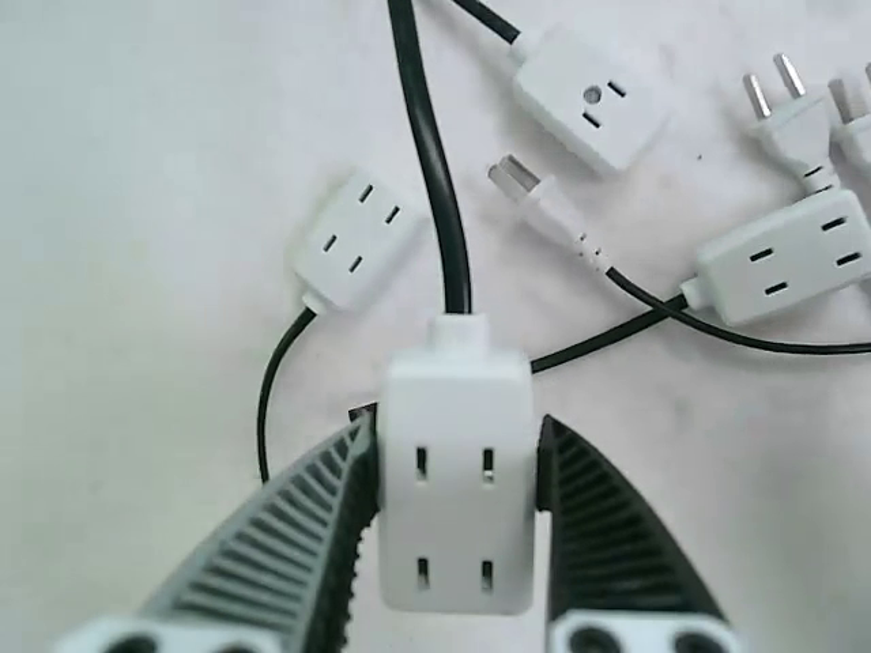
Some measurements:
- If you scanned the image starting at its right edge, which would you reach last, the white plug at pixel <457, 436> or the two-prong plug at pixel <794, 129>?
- the white plug
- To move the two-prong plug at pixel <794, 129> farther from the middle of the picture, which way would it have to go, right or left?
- right
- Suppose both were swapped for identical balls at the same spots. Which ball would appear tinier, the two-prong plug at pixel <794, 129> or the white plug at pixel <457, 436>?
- the two-prong plug
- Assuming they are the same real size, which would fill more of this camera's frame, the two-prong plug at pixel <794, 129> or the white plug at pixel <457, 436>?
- the white plug
